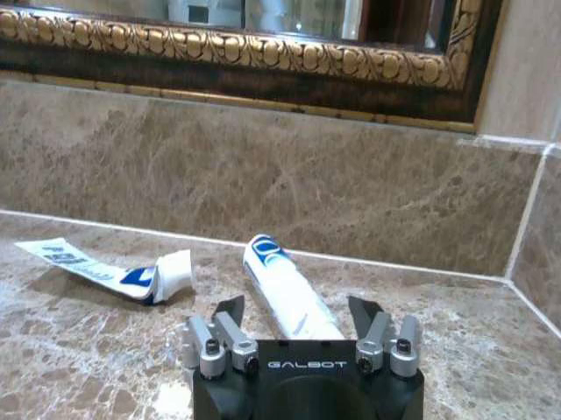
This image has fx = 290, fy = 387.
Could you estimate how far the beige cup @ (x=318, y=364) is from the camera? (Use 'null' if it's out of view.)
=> null
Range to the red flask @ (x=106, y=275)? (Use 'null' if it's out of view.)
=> null
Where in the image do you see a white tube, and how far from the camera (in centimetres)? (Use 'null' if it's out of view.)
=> (x=287, y=291), 22.5cm
